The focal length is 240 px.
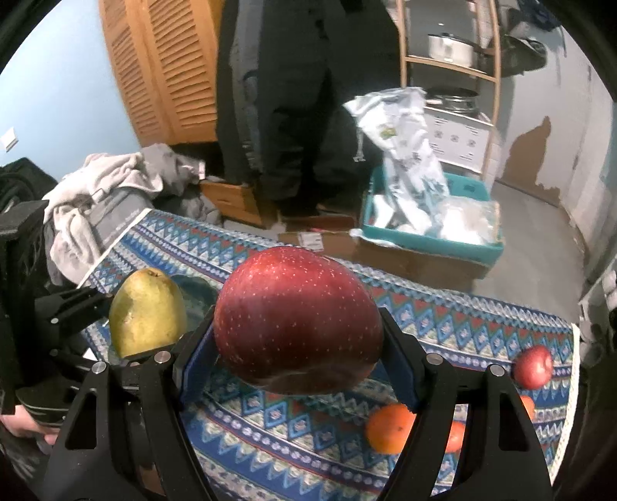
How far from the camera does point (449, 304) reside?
0.307 meters

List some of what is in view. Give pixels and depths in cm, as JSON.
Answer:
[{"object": "red apple", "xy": [297, 320], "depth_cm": 7.7}]

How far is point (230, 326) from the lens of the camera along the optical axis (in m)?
0.083

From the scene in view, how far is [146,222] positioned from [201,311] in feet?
1.191

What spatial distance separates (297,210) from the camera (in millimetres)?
912

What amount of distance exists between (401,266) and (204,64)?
83.9cm

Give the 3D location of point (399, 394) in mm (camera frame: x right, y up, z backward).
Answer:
(37, -53, -70)

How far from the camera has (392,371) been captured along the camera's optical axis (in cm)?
8.0

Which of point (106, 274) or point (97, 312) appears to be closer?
point (97, 312)

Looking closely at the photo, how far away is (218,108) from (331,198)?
536mm

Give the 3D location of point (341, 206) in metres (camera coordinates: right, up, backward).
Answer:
(0.164, 0.163, -0.887)

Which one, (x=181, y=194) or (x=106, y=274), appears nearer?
(x=106, y=274)

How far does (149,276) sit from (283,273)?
112mm

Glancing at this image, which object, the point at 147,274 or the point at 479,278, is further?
the point at 479,278

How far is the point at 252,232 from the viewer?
1.049 m

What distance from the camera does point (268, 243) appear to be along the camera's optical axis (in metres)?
0.460

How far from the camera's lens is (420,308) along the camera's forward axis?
0.322m

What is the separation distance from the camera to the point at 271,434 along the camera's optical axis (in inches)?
9.26
